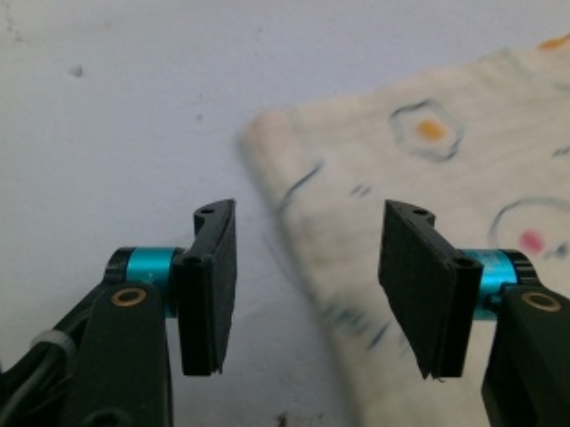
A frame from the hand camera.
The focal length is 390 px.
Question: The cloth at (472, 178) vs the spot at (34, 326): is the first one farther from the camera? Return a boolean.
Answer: true

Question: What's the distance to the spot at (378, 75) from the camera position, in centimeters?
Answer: 17.9

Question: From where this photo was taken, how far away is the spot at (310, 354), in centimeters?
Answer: 11.4

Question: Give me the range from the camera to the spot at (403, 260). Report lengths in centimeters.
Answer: 8.7

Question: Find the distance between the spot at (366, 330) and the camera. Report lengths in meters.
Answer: 0.119

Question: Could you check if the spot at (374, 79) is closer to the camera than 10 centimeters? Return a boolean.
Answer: false

